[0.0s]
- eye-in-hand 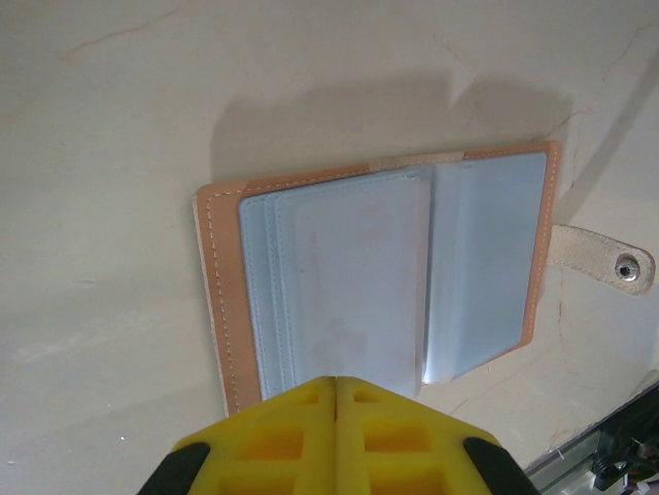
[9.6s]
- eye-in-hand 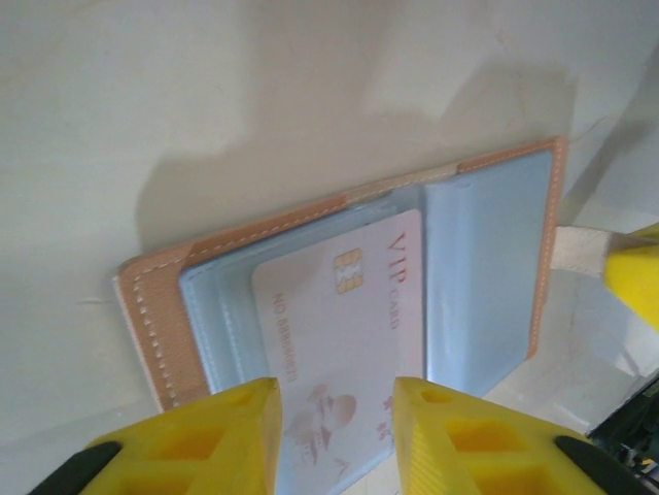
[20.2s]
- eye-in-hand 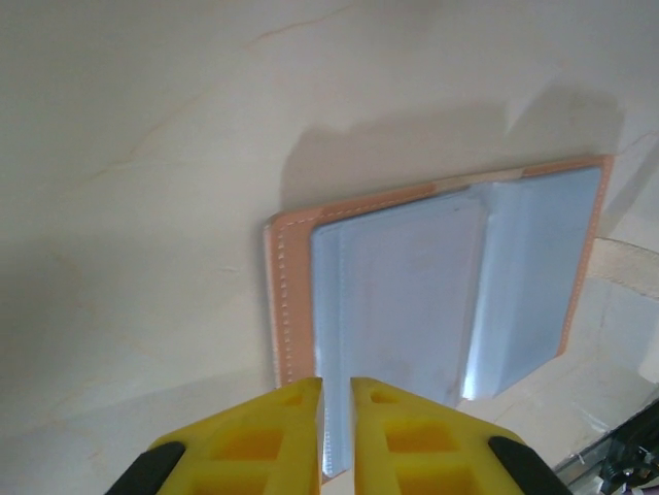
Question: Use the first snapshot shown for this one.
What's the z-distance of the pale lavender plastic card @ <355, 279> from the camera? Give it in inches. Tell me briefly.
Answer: Around 5.5 in.

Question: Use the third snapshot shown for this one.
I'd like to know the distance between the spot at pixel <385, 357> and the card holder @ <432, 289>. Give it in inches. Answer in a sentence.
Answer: I get 1.1 in.

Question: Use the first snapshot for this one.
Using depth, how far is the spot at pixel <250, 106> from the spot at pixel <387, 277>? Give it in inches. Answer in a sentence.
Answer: I'd say 2.9 in.

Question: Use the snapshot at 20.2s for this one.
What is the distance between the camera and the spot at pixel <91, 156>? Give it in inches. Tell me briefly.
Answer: About 3.2 in from the camera.

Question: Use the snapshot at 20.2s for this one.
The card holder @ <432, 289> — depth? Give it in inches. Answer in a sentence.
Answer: Its depth is about 5.3 in.

